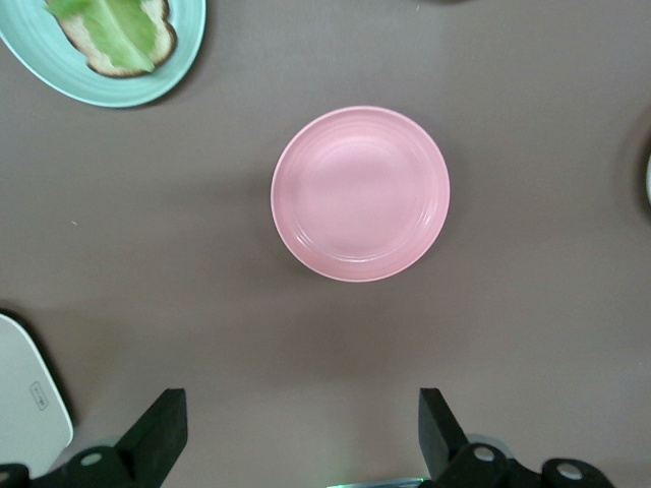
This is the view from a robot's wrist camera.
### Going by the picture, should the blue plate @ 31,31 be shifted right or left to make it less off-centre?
Right.

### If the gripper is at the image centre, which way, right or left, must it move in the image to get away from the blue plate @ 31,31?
Right.

